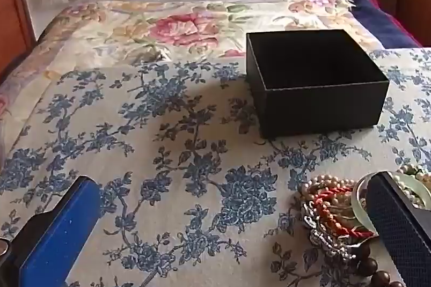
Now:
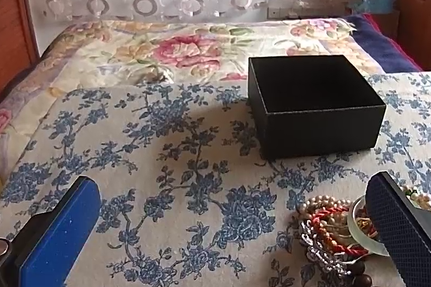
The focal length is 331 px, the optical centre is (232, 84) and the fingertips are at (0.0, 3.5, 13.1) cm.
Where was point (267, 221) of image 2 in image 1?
[268, 202]
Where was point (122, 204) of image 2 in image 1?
[118, 187]
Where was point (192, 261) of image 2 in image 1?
[191, 246]
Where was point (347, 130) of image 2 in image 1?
[348, 106]
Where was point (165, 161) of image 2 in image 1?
[162, 141]
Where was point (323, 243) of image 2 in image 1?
[327, 225]
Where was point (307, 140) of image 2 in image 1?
[308, 117]
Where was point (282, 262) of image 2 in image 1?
[284, 246]
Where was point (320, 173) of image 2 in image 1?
[322, 152]
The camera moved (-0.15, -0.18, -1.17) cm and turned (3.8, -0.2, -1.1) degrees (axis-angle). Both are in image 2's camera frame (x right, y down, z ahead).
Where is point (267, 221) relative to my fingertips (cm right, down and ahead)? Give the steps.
Match in image 1: (268, 202)
Lens distortion: too large to triangulate
Estimated depth ≈ 26.0 cm
Right of the camera ≈ 2.9 cm
Down from the camera ≈ 11.5 cm
From the fingertips = (right, down, depth) - fingertips = (2.9, 11.5, 26.0) - (0.0, 3.5, 13.1) = (2.9, 8.0, 12.9) cm
Would the fingertips close on that exact spot? no
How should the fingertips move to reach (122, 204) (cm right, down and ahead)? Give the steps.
Match in image 1: (118, 187)
Lens distortion: too large to triangulate
Estimated depth ≈ 27.2 cm
Right of the camera ≈ -10.0 cm
Down from the camera ≈ 10.8 cm
From the fingertips = (right, down, depth) - fingertips = (-10.0, 10.8, 27.2) - (0.0, 3.5, 13.1) = (-10.0, 7.3, 14.1) cm
Would the fingertips close on that exact spot? no
